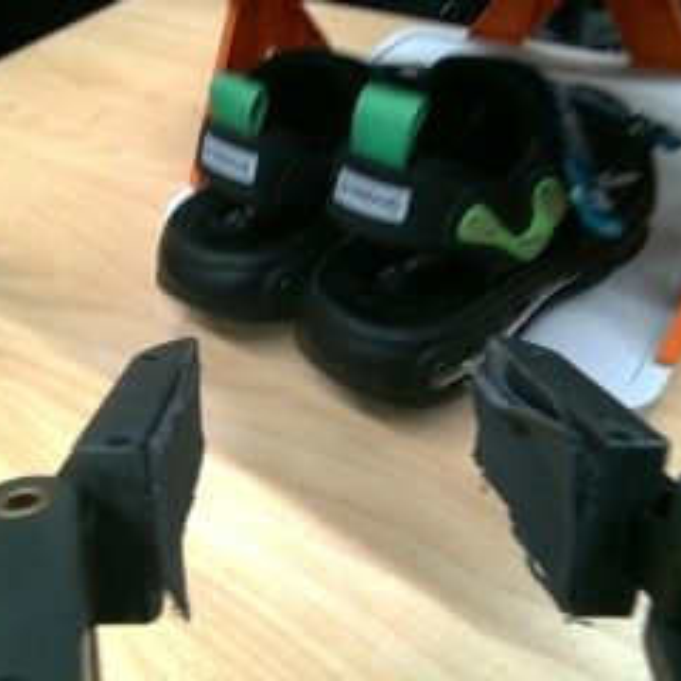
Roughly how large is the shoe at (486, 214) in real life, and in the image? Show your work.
Real span ≈ 11.9 cm
Edge pixels: (419, 403), (537, 71)
Span in pixels = √((537 - 419)² + (403 - 71)²) = 352 px
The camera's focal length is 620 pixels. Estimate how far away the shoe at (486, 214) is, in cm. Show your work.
Depth = focal length × real span / span in pixels = 620 × 11.9 / 352 = 21.0 cm
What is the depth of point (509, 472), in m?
0.089
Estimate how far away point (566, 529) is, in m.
0.076
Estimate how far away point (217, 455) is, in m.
0.231
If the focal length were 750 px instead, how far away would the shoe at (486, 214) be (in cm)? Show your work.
Depth = focal length × real span / span in pixels = 750 × 11.9 / 352 = 25.4 cm
